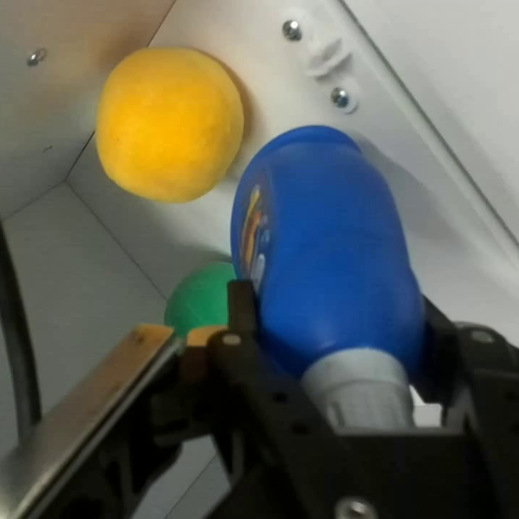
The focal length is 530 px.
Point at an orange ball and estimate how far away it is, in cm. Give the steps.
Position in the image: (169, 124)
Opposite edges: (170, 47), (170, 202)
Span in the image = 202 − 47 = 155 px
Actual span ≈ 6.7 cm
Distance = focal length × actual span ÷ span in the image = 530 × 6.7 ÷ 155 = 22.9 cm
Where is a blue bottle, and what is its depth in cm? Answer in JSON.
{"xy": [326, 238], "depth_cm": 14.4}
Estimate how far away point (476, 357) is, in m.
0.116
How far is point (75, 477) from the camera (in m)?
0.083
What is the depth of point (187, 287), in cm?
30.0
